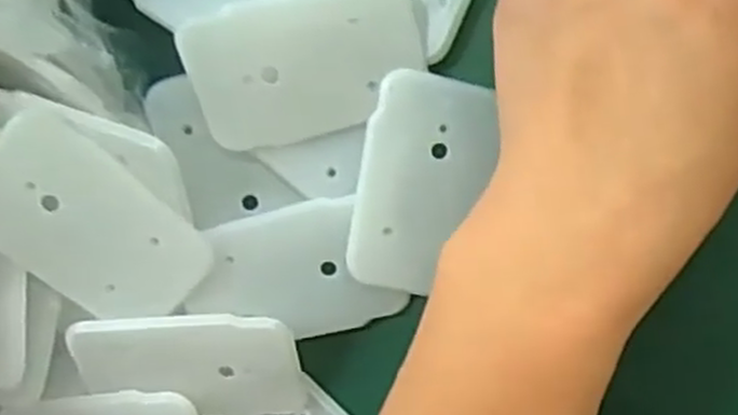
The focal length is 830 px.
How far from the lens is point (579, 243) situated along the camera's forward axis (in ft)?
0.61

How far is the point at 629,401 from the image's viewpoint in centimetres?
25.8

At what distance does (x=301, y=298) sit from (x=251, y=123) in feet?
0.19

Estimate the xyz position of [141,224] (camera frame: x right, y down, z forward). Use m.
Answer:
(-0.064, 0.006, 0.267)

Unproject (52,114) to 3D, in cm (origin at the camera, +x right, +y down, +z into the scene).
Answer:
(-8.6, -2.6, 26.0)

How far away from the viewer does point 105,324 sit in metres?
0.28

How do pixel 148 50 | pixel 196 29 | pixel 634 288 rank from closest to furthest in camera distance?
pixel 634 288, pixel 196 29, pixel 148 50

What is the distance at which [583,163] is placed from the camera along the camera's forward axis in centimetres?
18.4

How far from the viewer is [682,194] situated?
17.7 cm

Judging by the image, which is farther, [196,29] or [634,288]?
[196,29]

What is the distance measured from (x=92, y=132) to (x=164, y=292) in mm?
53

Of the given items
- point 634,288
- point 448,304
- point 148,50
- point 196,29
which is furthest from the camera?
point 148,50

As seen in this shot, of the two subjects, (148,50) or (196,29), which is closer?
(196,29)

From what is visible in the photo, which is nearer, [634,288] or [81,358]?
[634,288]

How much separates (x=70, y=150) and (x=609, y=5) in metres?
0.16

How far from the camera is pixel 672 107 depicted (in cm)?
17.2

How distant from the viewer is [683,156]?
0.17m

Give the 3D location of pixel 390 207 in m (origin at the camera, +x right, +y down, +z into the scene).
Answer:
(0.008, 0.000, 0.265)

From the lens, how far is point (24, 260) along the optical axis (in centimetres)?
27.5

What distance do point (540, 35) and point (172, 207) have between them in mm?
125

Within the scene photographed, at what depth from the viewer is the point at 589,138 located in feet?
0.60

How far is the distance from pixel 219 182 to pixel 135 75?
0.04 metres

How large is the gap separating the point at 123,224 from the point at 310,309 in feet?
0.20
